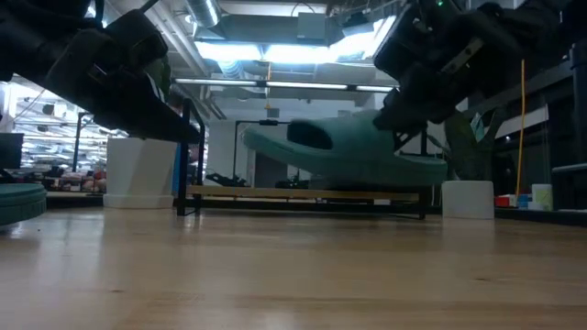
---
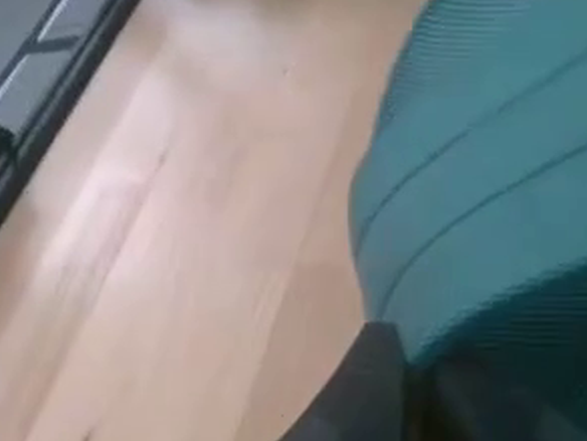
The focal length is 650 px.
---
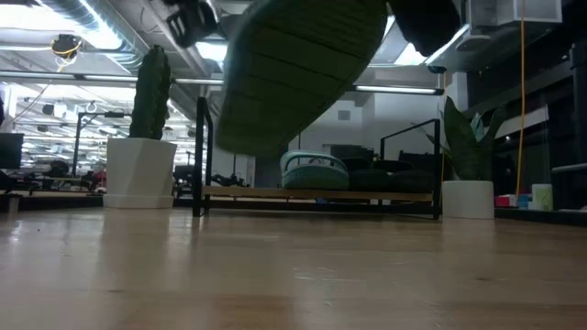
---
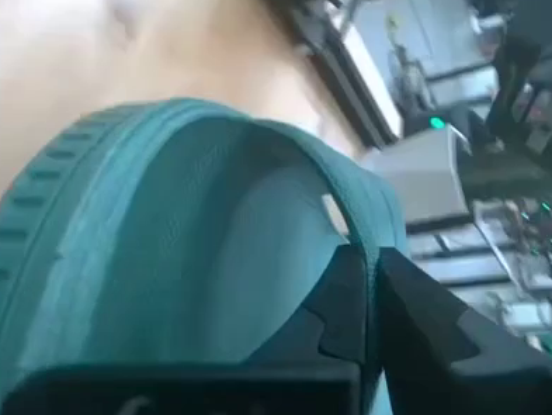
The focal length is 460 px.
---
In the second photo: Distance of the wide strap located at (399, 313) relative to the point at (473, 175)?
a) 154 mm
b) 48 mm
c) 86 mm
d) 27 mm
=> d
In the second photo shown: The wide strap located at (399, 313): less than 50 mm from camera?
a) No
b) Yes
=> a
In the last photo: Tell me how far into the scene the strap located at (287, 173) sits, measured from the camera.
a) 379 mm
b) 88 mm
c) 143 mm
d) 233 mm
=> c
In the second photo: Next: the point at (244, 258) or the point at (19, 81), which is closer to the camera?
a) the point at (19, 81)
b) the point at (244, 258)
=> b
